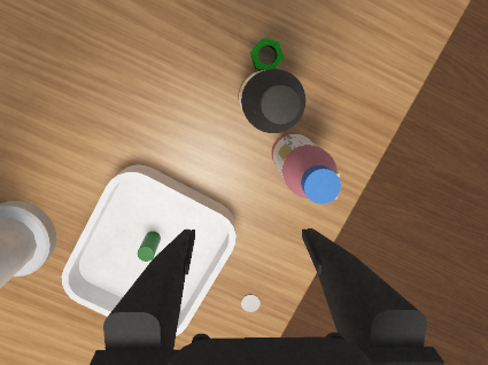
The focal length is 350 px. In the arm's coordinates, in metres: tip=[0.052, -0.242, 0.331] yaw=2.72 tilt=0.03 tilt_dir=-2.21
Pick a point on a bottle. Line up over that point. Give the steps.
Bottle: pixel (306, 168)
Where the gripper would land: (235, 143)
Gap right in the image ≈ 0.058 m
Gap up in the image ≈ 0.000 m
Image right, in the arm's axes = (cos(yaw), sin(yaw)) = (cos(2.72), sin(2.72)) = (-0.912, 0.409)
Image up, in the arm's axes = (-sin(yaw), cos(yaw)) = (-0.409, -0.912)
Move = gap right · image right + gap up · image up = 0.058 · (-0.912, 0.409) + 0.000 · (-0.409, -0.912) = (-0.053, 0.024) m
Target = tip + move = (0.052, -0.242) + (-0.053, 0.024) = (-0.001, -0.218) m
Length of the move = √((-0.053)² + 0.024²) = 0.058 m
Already lined up (within 0.02 m)? 0.058 ≥ 0.02, so no
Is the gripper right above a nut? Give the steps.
Nut: pixel (276, 49)
Where the gripper would land: (235, 143)
Gap right in the image ≈ 0.043 m
Gap up in the image ≈ 0.106 m
Image right, in the arm's axes = (cos(yaw), sin(yaw)) = (cos(2.72), sin(2.72)) = (-0.912, 0.409)
Image up, in the arm's axes = (-sin(yaw), cos(yaw)) = (-0.409, -0.912)
Move = gap right · image right + gap up · image up = 0.043 · (-0.912, 0.409) + 0.106 · (-0.409, -0.912) = (-0.083, -0.079) m
Target = tip + move = (0.052, -0.242) + (-0.083, -0.079) = (-0.031, -0.321) m
Length of the move = √((-0.083)² + (-0.079)²) = 0.115 m
Lined up (within 0.02 m)? 0.115 ≥ 0.02, so no
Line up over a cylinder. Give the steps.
Cylinder: pixel (149, 246)
Where the gripper would land: (235, 143)
Gap right in the image ≈ -0.096 m
Gap up in the image ≈ -0.109 m
Image right, in the arm's axes = (cos(yaw), sin(yaw)) = (cos(2.72), sin(2.72)) = (-0.912, 0.409)
Image up, in the arm's axes = (-sin(yaw), cos(yaw)) = (-0.409, -0.912)
Move = gap right · image right + gap up · image up = -0.096 · (-0.912, 0.409) + (-0.109) · (-0.409, -0.912) = (0.132, 0.060) m
Target = tip + move = (0.052, -0.242) + (0.132, 0.060) = (0.184, -0.182) m
Length of the move = √(0.132² + 0.060²) = 0.145 m
Already lined up (within 0.02 m)? 0.145 ≥ 0.02, so no
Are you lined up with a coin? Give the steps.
Coin: pixel (250, 303)
Where the gripper would land: (235, 143)
Gap right in the image ≈ 0.020 m
Gap up in the image ≈ -0.209 m
Image right, in the arm's axes = (cos(yaw), sin(yaw)) = (cos(2.72), sin(2.72)) = (-0.912, 0.409)
Image up, in the arm's axes = (-sin(yaw), cos(yaw)) = (-0.409, -0.912)
Move = gap right · image right + gap up · image up = 0.020 · (-0.912, 0.409) + (-0.209) · (-0.409, -0.912) = (0.067, 0.199) m
Target = tip + move = (0.052, -0.242) + (0.067, 0.199) = (0.119, -0.043) m
Length of the move = √(0.067² + 0.199²) = 0.210 m
Lined up (within 0.02 m)? 0.210 ≥ 0.02, so no
